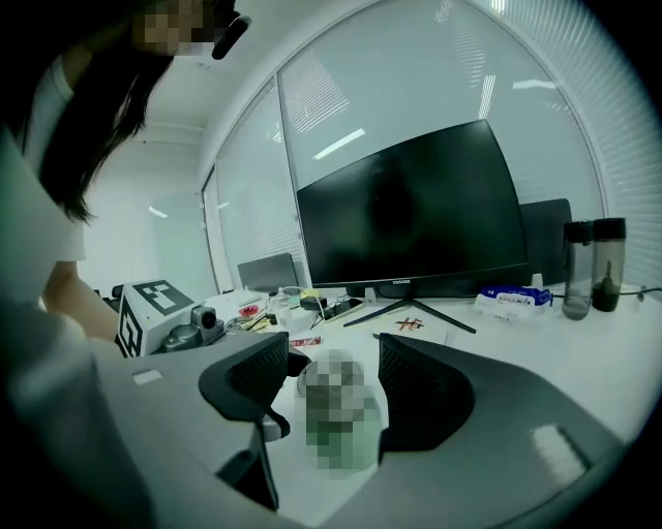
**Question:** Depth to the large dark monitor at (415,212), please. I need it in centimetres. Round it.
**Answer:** ~33 cm

